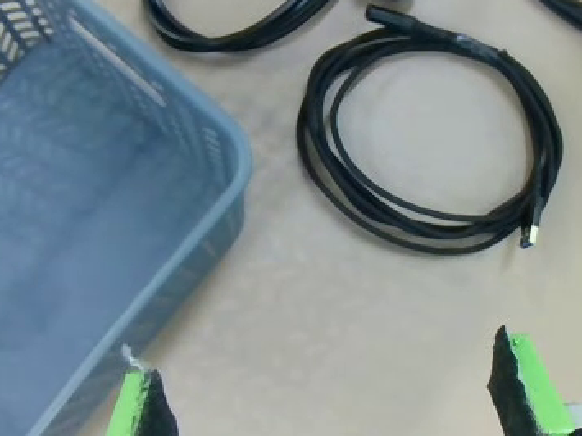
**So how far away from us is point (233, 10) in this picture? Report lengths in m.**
0.397m

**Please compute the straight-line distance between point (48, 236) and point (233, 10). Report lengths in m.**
0.198m

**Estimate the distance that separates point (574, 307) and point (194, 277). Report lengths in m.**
0.246m

